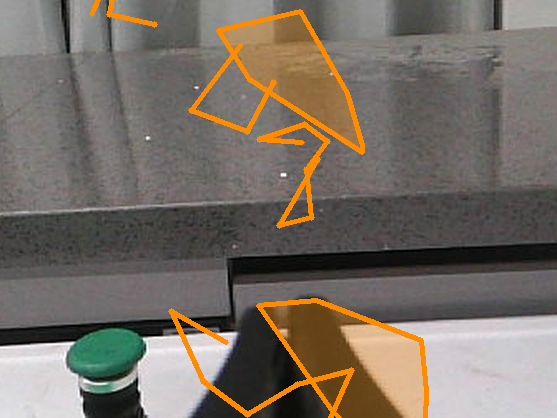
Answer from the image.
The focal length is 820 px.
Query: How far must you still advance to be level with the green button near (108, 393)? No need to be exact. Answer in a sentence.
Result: The green button near (108, 393) is 23 centimetres ahead.
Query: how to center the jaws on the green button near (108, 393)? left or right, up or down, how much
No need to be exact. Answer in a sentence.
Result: Go 9 centimetres to the left and 18 centimetres down.
